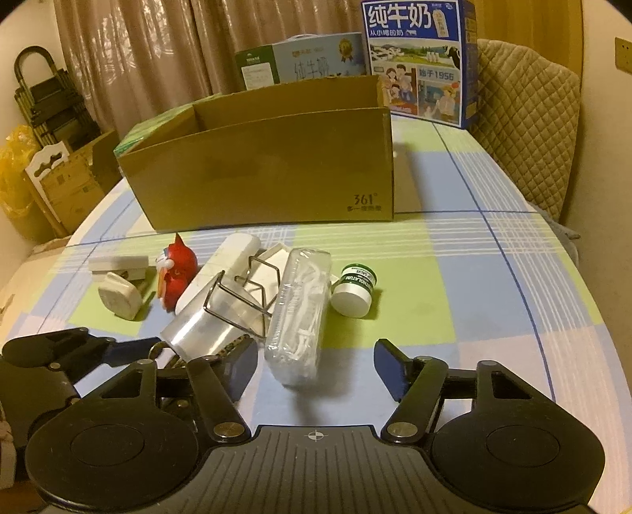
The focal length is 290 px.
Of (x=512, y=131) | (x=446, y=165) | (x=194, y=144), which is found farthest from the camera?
(x=512, y=131)

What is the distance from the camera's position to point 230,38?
1073 millimetres

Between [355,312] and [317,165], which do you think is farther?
[317,165]

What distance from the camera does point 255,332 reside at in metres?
0.222

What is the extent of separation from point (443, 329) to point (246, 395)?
157 millimetres

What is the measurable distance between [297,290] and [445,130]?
50.0 cm

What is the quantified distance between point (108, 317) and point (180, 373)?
0.277 metres

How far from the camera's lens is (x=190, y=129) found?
43.3 centimetres

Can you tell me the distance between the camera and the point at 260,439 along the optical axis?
0.179ft

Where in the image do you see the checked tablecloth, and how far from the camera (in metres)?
(494, 285), 0.231 metres

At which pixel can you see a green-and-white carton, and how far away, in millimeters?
[300,59], 444 millimeters

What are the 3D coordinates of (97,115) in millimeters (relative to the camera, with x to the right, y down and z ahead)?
(-1447, -1047, 1345)

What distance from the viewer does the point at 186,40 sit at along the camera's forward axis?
1068 mm

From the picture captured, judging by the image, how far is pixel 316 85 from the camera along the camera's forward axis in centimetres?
38.8

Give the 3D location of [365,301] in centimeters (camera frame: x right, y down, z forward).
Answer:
(3.8, 2.0, 21.8)

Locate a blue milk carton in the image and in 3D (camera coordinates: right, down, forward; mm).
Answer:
(423, 59), at (211, -418, 438)

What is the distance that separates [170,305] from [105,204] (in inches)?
17.65

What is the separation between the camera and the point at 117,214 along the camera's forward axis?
0.464 metres

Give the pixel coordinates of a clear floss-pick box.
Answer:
(300,308)

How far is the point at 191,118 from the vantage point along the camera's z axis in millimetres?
431

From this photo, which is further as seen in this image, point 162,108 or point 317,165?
point 162,108

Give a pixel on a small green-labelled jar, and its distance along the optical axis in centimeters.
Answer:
[354, 291], 21.7 centimeters

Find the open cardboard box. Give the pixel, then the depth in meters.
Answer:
(269, 174), 0.293 meters
